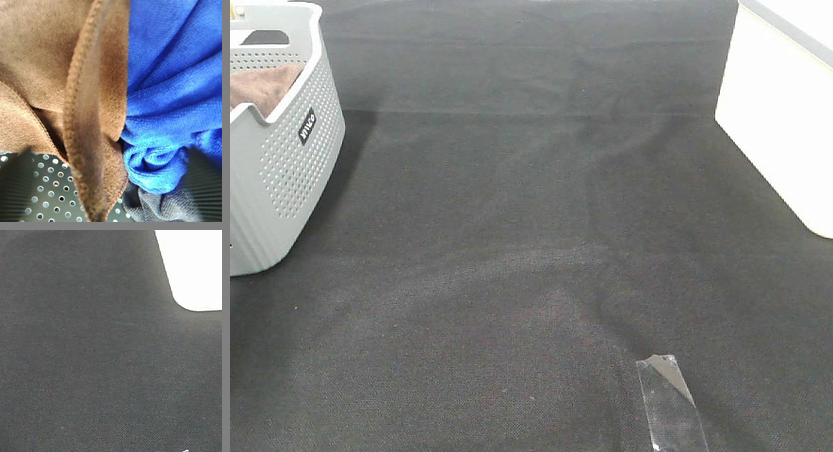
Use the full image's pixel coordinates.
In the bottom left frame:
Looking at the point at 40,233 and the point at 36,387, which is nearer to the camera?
the point at 36,387

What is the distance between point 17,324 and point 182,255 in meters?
0.23

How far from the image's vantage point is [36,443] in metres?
0.37

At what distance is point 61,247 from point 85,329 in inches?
7.01

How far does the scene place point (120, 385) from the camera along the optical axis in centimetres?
41.3

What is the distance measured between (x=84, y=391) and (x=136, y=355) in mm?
83

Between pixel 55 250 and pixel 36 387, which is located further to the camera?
pixel 55 250

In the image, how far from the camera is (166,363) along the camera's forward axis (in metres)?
0.43

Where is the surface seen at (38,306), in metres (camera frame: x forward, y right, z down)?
(0.487, -0.102, -0.048)

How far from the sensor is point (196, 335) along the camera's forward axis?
46.3 cm

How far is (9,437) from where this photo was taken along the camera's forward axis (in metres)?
0.37

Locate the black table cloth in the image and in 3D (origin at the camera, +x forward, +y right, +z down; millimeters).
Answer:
(50,323), at (469, -82, -24)

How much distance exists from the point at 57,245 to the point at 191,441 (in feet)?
1.22

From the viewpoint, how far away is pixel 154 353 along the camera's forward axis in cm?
44.3

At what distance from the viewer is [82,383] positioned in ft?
1.35

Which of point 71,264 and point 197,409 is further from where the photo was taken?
point 71,264

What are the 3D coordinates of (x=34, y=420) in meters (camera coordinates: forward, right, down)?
(0.382, -0.084, 0.087)

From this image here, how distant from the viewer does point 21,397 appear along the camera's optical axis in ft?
1.31
